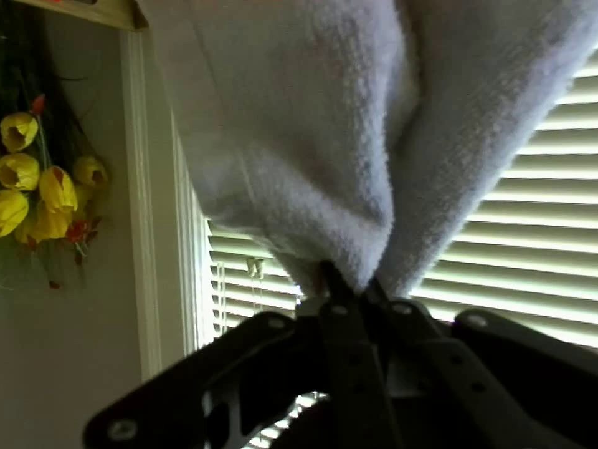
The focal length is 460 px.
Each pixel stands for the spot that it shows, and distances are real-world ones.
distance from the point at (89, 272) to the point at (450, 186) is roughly 68.8 cm
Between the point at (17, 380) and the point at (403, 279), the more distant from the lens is the point at (17, 380).
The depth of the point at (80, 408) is 78.9 cm.
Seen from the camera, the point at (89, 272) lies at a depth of 70.5 cm.
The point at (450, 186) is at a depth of 13.6 cm.
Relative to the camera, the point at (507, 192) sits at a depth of 41.0 cm.
